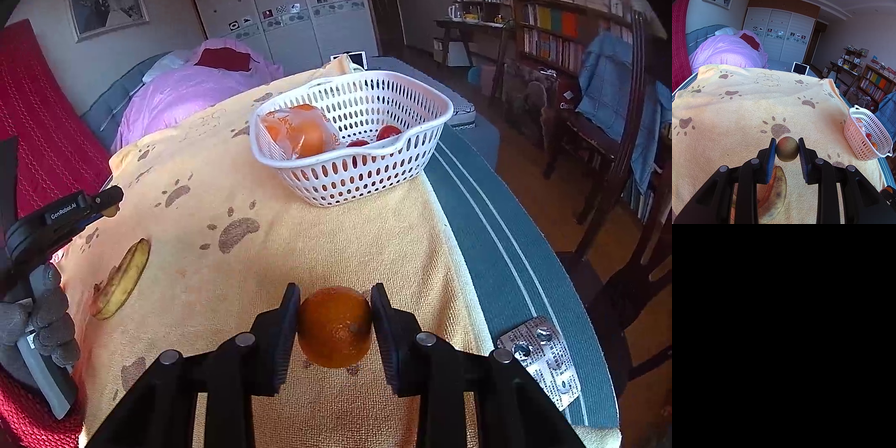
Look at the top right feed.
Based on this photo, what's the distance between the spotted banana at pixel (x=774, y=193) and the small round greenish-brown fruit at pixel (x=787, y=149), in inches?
2.8 inches.
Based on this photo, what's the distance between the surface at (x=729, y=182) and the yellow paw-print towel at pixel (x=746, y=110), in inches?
8.1 inches.
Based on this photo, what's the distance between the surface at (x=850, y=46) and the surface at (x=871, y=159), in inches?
132.3 inches.
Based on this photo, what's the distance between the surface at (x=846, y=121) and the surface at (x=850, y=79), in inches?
114.6 inches.
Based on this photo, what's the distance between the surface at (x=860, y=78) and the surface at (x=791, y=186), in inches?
100.7 inches.
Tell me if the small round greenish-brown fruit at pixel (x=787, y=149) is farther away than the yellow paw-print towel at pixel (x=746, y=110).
No.
